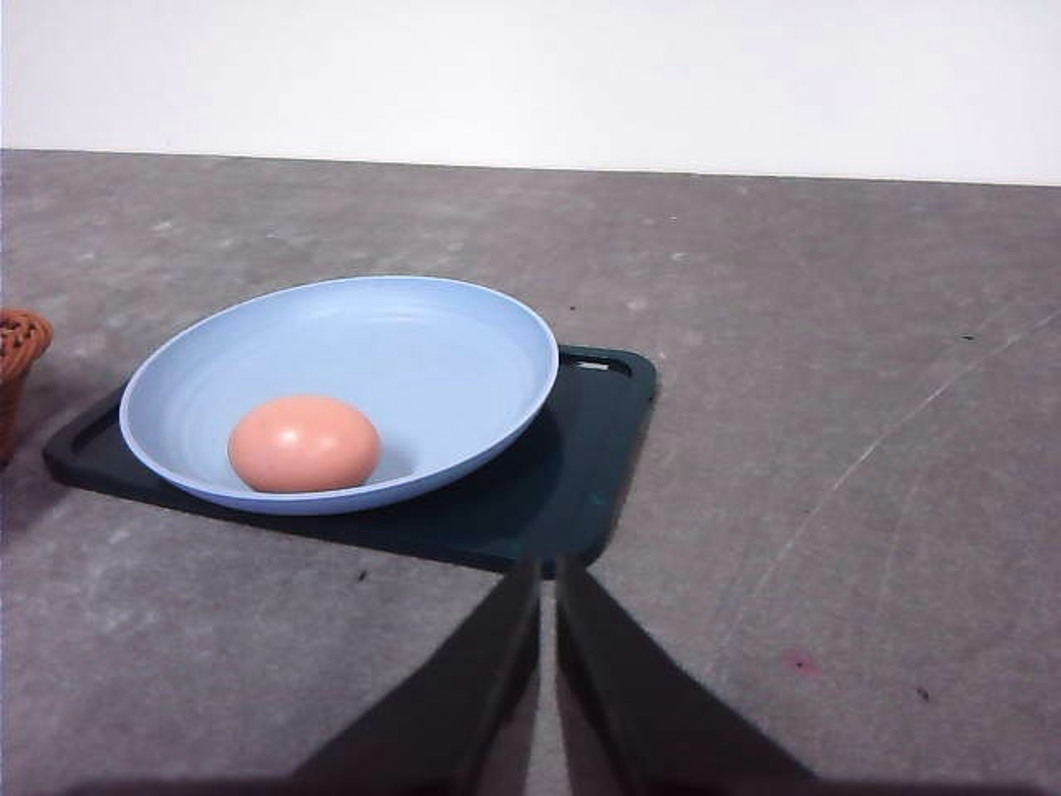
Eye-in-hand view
How long is the egg from one end to the other? Tell me briefly. -> Roughly 2.3 inches.
Please check if the egg's width goes beyond 0.7 inches. -> Yep.
Camera-to-blue plate range? Tell me briefly. -> It's about 15.7 inches away.
What's the z-distance of the black tray from the camera? Tell me briefly. -> 12.2 inches or so.
Let me know the depth of the egg. Tell me briefly. -> Approximately 11.2 inches.
